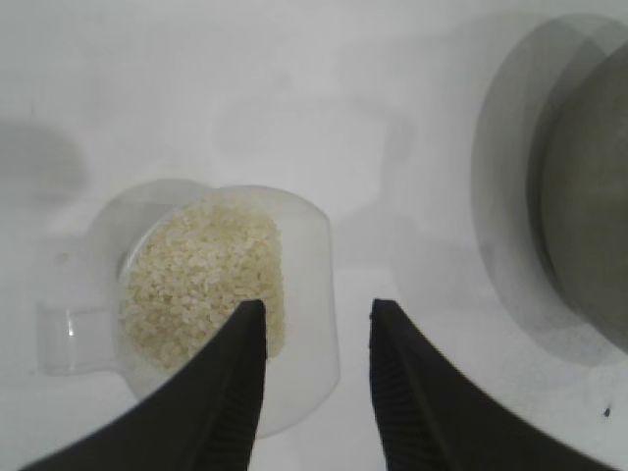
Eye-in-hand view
Relative to the camera, the rice seen at x=201, y=284 sits at a depth of 17.0 centimetres.
Between the point at x=538, y=346 and the point at x=116, y=65, the greater distance from the camera belongs to the point at x=538, y=346.
Depth-wise, of the point at x=394, y=120 and the point at x=119, y=245, the nearer is the point at x=119, y=245.
The point at x=483, y=204 sits 28.8 centimetres from the camera.
The distance from the camera to the point at x=402, y=65 comes out to 27.3 centimetres.
In this image, the depth of the point at x=589, y=298 is roughly 24.0 centimetres.
